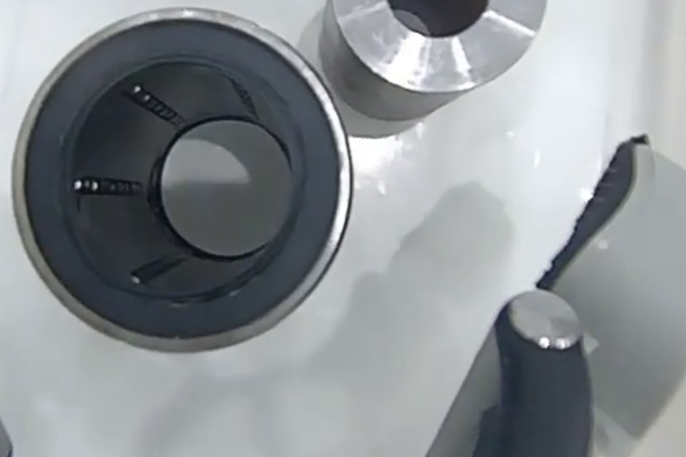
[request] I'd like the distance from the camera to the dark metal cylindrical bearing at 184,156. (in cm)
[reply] 16.7
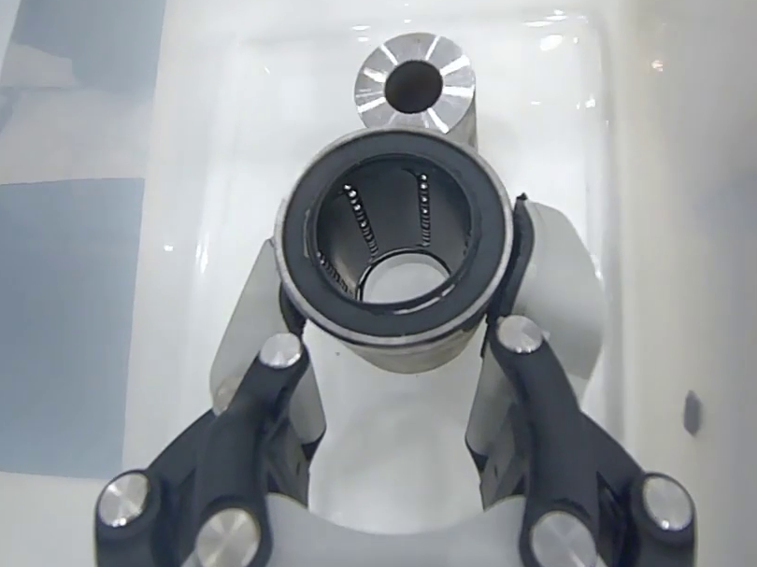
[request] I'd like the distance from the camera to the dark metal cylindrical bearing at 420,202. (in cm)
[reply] 12.1
